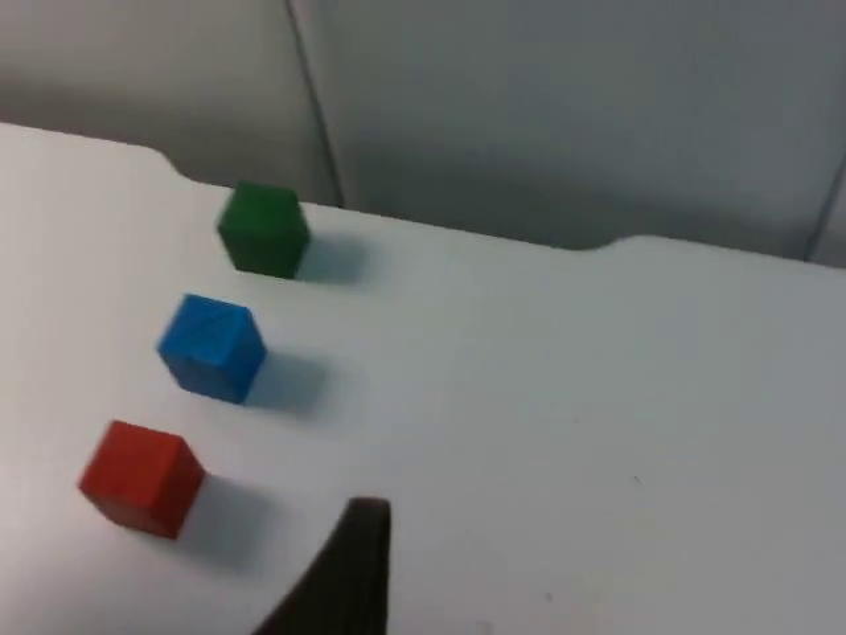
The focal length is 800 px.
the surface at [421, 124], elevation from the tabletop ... 1.9 inches
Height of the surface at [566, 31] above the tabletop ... 6.0 inches
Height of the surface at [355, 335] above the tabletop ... 0.0 inches
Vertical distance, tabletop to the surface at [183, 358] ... 1.9 inches
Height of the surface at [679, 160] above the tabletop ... 2.1 inches
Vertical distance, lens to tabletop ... 19.3 inches
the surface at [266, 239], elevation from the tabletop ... 1.9 inches
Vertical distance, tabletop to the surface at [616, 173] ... 1.2 inches
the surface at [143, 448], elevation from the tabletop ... 2.0 inches
